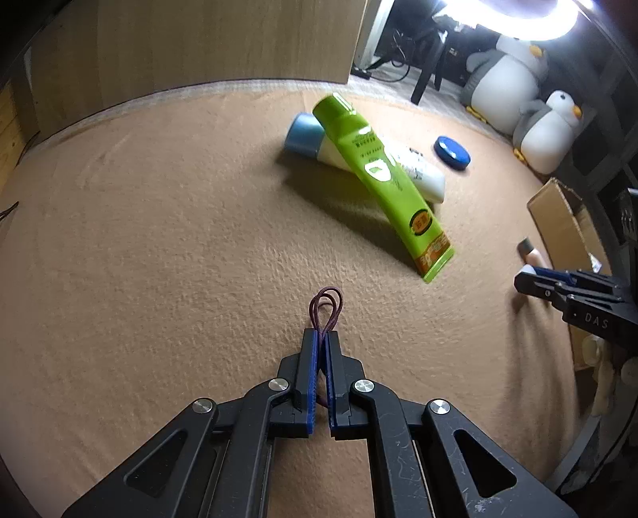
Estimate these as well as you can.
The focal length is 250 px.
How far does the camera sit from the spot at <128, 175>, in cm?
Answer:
Estimated at 15.8 centimetres.
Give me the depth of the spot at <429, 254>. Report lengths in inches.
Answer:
Estimated at 6.7 inches.
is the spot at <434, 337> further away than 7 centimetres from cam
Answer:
Yes.
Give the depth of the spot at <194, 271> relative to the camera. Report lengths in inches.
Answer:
The camera is 5.5 inches from the spot at <194, 271>.
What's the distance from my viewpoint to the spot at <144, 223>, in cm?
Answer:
The depth is 14.5 centimetres.
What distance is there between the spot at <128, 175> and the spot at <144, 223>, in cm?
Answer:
Just about 6.7 centimetres.
